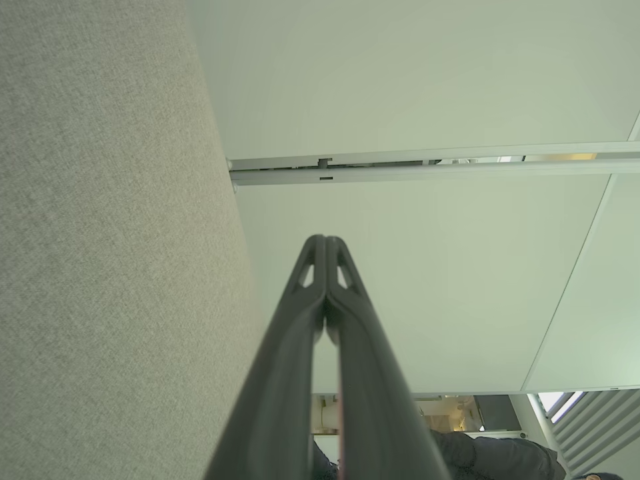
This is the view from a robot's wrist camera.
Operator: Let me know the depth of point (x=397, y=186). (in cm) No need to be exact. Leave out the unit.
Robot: 85
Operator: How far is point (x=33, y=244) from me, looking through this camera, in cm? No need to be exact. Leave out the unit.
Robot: 15
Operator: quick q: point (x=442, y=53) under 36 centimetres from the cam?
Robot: No
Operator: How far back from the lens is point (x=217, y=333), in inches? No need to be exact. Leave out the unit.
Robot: 14
